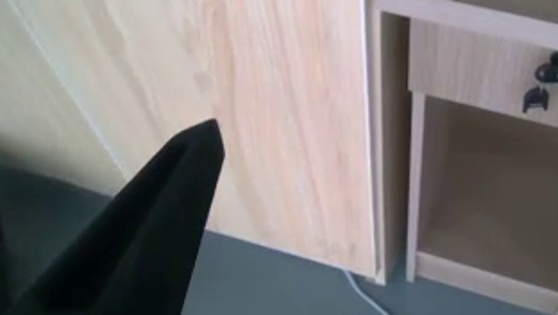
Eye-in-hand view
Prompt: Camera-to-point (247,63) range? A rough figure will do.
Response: I'd estimate 0.67 meters.

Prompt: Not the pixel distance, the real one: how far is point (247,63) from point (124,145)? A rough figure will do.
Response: That's roughly 0.35 meters.

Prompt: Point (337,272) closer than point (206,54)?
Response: no

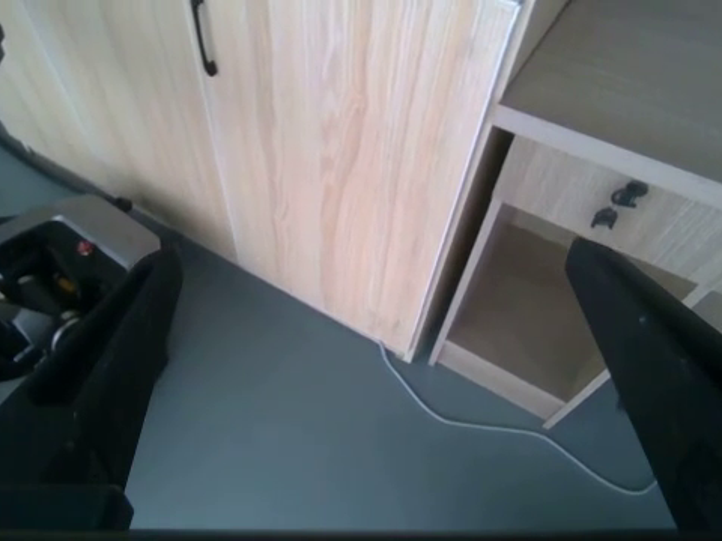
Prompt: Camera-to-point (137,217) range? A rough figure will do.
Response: I'd estimate 1.27 meters.

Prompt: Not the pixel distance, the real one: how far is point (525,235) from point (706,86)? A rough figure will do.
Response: That's roughly 0.62 meters.

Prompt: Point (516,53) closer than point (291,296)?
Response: yes

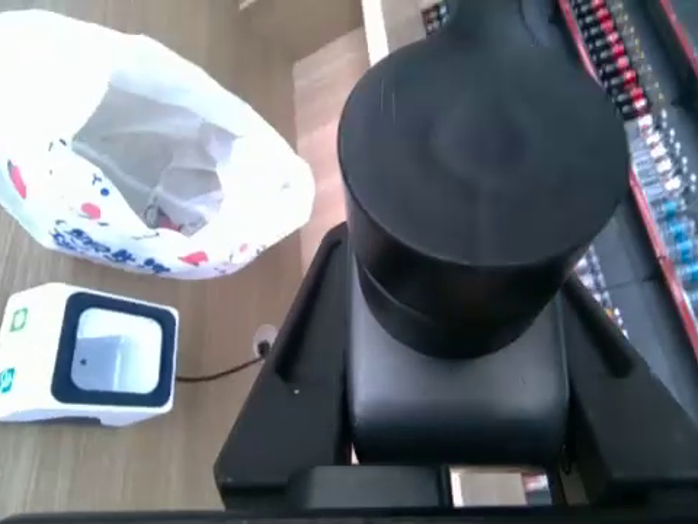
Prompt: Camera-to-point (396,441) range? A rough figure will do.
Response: I'd estimate 0.08 meters.

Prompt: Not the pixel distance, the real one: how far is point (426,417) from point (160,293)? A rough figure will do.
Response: That's roughly 0.49 meters.

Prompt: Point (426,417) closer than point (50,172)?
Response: yes

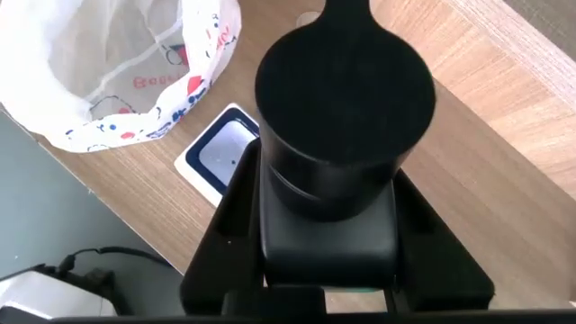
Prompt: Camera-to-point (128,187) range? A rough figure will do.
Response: I'd estimate 0.39 meters.

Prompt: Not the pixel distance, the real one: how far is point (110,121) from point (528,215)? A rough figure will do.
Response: That's roughly 0.61 meters.

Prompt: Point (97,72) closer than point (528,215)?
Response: yes

